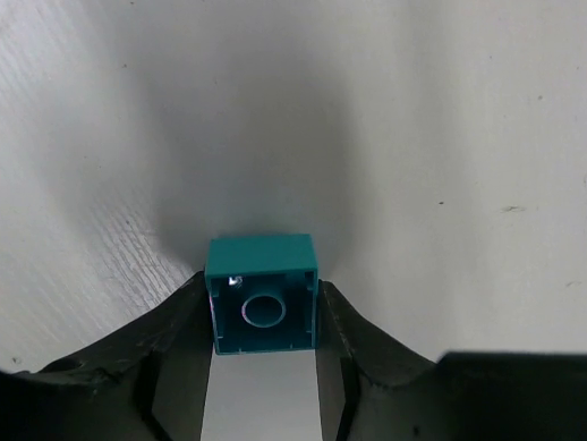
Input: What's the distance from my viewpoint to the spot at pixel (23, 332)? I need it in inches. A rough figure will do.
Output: Depth: 6 inches.
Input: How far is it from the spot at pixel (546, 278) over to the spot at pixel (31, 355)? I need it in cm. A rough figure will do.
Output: About 20 centimetres apart.
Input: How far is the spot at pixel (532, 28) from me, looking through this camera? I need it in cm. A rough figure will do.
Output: That's 13 centimetres.
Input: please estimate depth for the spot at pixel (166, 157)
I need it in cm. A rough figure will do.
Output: Close to 13 centimetres.
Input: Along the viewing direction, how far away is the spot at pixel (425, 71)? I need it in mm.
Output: The camera is 128 millimetres from the spot at pixel (425, 71).
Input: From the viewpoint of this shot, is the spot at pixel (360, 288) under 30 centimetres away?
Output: Yep
